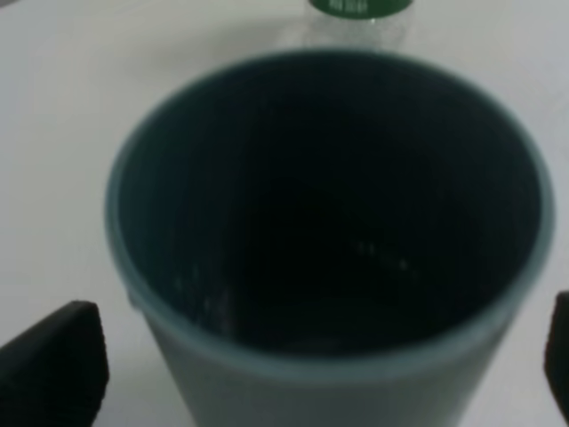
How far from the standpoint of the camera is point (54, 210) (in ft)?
0.778

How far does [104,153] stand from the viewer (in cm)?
26.1

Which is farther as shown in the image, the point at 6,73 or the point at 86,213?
the point at 6,73

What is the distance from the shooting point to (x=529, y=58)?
29.9cm

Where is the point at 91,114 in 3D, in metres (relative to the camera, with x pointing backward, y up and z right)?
(-0.281, 0.053, -0.102)

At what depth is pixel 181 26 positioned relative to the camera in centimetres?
33.6

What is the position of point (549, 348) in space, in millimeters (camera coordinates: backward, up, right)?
(-98, -24, 47)

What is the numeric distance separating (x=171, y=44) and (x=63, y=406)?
27.1 cm

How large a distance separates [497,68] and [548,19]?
0.234 feet

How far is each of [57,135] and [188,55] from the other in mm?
88

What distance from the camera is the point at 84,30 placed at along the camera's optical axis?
334 millimetres

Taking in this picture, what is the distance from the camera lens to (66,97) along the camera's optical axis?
0.290 meters

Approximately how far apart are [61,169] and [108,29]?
12.3 centimetres

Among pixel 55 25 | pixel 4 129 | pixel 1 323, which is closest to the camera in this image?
pixel 1 323

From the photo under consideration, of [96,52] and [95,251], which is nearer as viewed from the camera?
[95,251]

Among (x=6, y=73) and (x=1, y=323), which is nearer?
(x=1, y=323)

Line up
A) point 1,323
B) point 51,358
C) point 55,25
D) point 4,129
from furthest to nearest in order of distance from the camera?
1. point 55,25
2. point 4,129
3. point 1,323
4. point 51,358

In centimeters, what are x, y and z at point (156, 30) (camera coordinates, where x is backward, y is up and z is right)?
(-33.2, 11.4, -8.2)

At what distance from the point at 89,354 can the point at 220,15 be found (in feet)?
0.937

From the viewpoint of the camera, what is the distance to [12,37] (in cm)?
33.0

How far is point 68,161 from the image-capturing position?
0.258m

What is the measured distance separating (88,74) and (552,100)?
0.247 metres

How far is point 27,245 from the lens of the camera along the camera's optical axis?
0.224 meters
